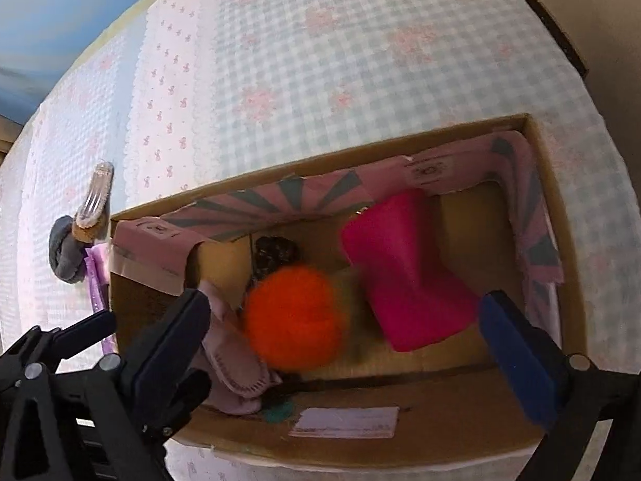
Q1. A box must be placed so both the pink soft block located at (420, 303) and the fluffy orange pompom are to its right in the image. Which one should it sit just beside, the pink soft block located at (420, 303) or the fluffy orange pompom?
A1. the fluffy orange pompom

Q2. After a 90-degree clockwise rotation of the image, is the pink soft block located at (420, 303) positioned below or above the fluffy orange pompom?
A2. below

